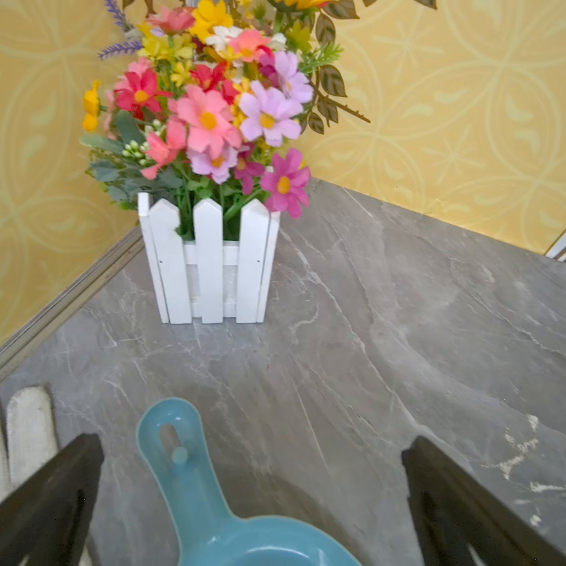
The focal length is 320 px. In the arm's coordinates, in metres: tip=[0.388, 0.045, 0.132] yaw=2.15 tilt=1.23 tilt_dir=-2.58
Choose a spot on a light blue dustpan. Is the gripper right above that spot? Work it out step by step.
Light blue dustpan: pixel (220, 539)
Where the gripper would land: (233, 516)
Gap right in the picture ≈ -0.007 m
Gap up in the picture ≈ -0.009 m
Picture right, in the arm's axes = (cos(yaw), sin(yaw)) = (cos(2.15), sin(2.15)) = (-0.547, 0.837)
Picture up, in the arm's axes = (-sin(yaw), cos(yaw)) = (-0.837, -0.547)
Move = gap right * picture right + gap up * picture up = -0.007 * (-0.547, 0.837) + (-0.009) * (-0.837, -0.547) = (0.011, -0.001) m
New position = tip + move = (0.388, 0.045) + (0.011, -0.001) = (0.399, 0.044) m
Length of the move = sqrt(0.011^2 + (-0.001)^2) = 0.011 m
Lined up (within 0.02 m)? 0.011 < 0.02, so yes
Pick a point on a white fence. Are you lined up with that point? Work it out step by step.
White fence: pixel (210, 274)
Where the gripper would land: (233, 516)
Gap right in the picture ≈ -0.021 m
Gap up in the picture ≈ 0.133 m
Picture right, in the arm's axes = (cos(yaw), sin(yaw)) = (cos(2.15), sin(2.15)) = (-0.547, 0.837)
Picture up, in the arm's axes = (-sin(yaw), cos(yaw)) = (-0.837, -0.547)
Move = gap right * picture right + gap up * picture up = -0.021 * (-0.547, 0.837) + 0.133 * (-0.837, -0.547) = (-0.100, -0.090) m
New position = tip + move = (0.388, 0.045) + (-0.100, -0.090) = (0.288, -0.045) m
Length of the move = sqrt((-0.100)^2 + (-0.090)^2) = 0.135 m
Lined up (within 0.02 m)? 0.135 >= 0.02, so no
